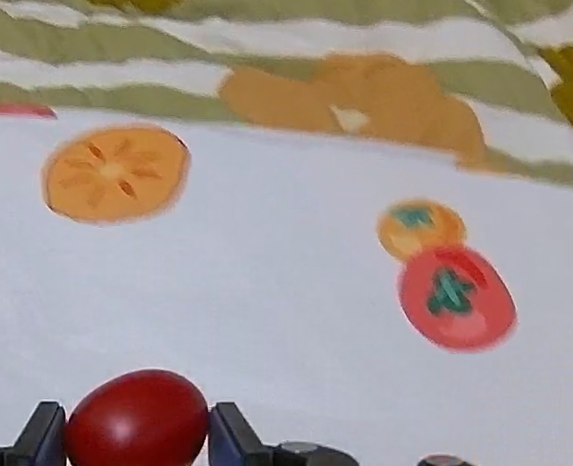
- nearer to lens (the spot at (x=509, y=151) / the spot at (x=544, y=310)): spot at (x=544, y=310)
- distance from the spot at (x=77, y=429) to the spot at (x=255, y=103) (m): 0.608
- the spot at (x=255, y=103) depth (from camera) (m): 0.709
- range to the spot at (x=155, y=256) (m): 0.326
